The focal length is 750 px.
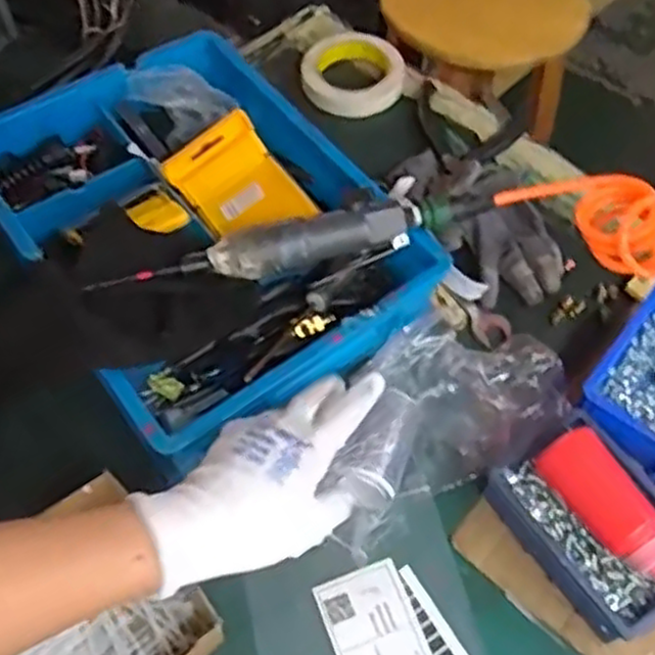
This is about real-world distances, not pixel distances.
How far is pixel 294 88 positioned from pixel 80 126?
0.829ft

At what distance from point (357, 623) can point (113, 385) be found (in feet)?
0.78

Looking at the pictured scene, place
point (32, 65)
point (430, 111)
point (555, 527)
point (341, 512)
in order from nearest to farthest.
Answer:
point (341, 512) → point (555, 527) → point (430, 111) → point (32, 65)

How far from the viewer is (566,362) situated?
64.3 cm

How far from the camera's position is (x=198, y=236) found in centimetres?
62.0

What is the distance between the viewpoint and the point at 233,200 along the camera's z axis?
66.2 cm

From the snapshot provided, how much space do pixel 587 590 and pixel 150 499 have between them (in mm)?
299

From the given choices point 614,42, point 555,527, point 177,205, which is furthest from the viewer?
point 614,42

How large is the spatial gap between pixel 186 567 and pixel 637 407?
394 millimetres

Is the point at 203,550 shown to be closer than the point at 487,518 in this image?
Yes

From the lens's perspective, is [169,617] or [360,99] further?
[360,99]

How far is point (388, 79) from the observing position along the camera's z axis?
2.710ft

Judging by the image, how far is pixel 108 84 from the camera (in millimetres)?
725

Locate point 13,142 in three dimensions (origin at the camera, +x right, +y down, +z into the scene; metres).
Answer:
(-0.288, -0.170, 0.697)

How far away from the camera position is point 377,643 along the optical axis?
0.52 m

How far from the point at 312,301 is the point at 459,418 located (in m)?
0.15

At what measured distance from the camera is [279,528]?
42.8cm

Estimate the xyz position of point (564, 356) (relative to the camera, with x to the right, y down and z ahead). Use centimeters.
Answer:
(20.4, 2.5, 64.3)

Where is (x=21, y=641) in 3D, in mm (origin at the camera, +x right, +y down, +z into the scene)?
(-145, 149, 360)

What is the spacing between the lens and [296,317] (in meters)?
0.60

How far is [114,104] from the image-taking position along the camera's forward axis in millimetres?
741

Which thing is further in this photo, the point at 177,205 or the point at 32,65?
the point at 32,65

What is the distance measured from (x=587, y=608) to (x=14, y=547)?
1.195ft
